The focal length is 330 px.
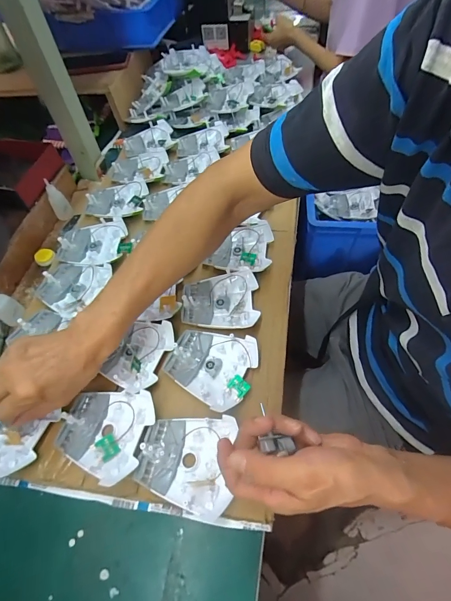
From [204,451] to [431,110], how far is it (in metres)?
0.38

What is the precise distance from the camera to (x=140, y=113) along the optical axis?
0.81 meters

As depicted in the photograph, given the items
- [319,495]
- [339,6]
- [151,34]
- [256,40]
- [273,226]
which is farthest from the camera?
[256,40]

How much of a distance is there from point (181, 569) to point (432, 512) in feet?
0.80

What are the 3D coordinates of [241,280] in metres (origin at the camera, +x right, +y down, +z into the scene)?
(0.025, -0.030, 0.499)

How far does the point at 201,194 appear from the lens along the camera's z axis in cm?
36.6

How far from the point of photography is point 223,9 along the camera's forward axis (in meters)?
0.99

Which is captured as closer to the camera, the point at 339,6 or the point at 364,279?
the point at 364,279

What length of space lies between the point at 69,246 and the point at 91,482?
1.198 feet

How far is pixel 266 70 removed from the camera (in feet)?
2.92

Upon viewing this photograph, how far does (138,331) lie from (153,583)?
0.28 m

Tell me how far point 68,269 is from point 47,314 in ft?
0.29

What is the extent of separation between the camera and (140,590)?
329 mm

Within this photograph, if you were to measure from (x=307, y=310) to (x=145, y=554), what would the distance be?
45.8 centimetres

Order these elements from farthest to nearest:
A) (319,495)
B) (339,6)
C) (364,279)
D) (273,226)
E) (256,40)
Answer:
(256,40)
(339,6)
(364,279)
(273,226)
(319,495)

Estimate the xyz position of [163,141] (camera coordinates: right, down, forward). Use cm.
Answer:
(-13.3, -34.4, 71.7)

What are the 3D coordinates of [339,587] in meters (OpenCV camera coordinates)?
(0.303, 0.765, 0.883)

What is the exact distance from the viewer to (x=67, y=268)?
0.54 metres

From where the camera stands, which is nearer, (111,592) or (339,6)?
(111,592)

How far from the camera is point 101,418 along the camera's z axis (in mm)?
406

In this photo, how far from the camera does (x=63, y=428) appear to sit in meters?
0.40

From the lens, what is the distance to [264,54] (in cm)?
102.0

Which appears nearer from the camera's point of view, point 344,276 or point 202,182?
point 202,182
